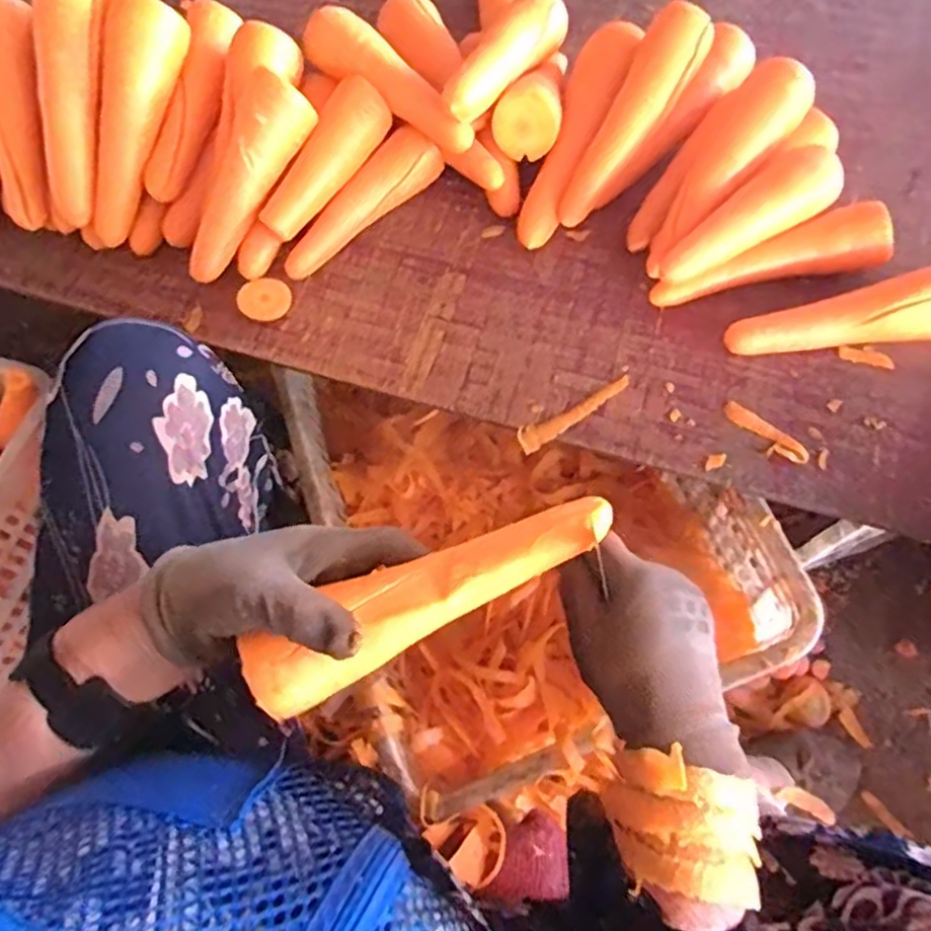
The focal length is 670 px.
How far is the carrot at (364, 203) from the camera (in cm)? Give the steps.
Edge pixels: (428, 141), (297, 281)
True size ≈ 17.2 cm
Size in pixels = √((428 - 297)² + (281 - 141)²) = 192 px
Depth = focal length · true size / size in pixels = 670 · 17.2 / 192 = 60.0 cm
